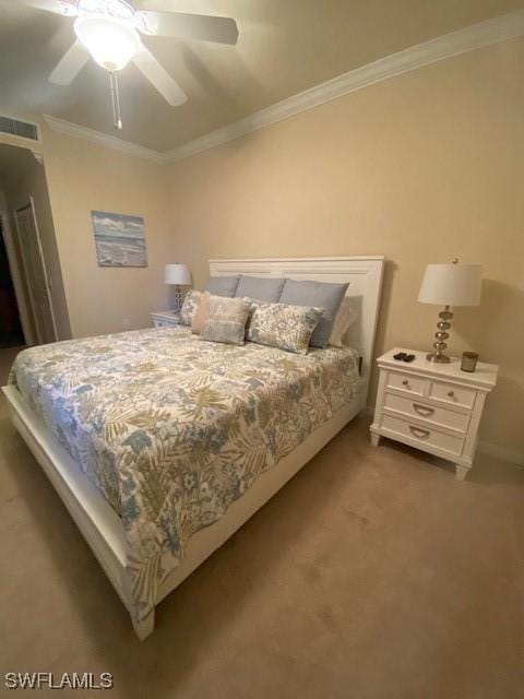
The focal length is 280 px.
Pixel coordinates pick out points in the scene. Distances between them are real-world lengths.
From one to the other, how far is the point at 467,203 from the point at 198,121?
96.5 inches

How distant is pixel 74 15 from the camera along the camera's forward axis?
1252 mm

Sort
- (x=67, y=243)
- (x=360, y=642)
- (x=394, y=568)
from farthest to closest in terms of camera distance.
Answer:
(x=67, y=243) → (x=394, y=568) → (x=360, y=642)

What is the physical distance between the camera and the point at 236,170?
2869mm

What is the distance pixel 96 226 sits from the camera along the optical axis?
3.08 m

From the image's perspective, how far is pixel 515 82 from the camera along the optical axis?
5.17 feet

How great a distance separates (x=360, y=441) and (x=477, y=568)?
0.93 meters

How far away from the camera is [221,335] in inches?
82.0

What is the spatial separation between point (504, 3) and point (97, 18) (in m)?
2.01

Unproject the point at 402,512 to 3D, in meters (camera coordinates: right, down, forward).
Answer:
(0.74, 0.86, 1.48)

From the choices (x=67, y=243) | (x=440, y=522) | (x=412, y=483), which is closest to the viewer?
(x=440, y=522)

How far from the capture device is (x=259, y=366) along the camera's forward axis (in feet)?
5.16

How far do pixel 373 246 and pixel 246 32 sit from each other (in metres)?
1.53

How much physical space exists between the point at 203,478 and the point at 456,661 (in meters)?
1.02

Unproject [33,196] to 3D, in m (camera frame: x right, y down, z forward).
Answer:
(-2.46, -1.65, 3.04)

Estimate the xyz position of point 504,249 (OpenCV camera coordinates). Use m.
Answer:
(1.48, -0.61, 1.72)

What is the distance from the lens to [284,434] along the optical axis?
143cm

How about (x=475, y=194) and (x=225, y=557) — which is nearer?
(x=225, y=557)

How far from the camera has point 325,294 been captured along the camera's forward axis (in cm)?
209

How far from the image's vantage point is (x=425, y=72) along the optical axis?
5.94ft

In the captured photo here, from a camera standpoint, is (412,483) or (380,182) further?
(380,182)

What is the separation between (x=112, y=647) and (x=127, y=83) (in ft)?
10.7

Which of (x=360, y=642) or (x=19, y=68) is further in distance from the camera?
(x=19, y=68)
